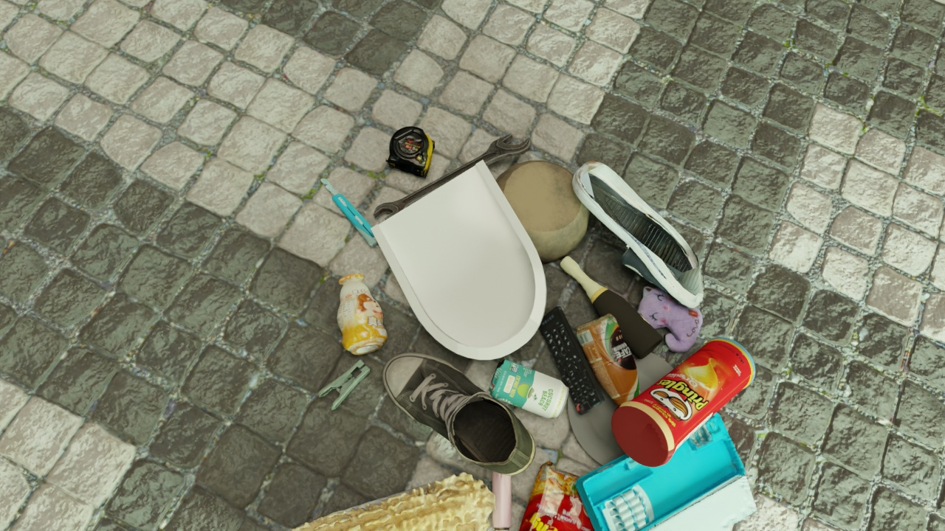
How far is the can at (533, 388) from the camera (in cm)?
92.9
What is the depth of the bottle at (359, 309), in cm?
94.5
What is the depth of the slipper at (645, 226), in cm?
100.5
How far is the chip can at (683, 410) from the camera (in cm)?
89.2
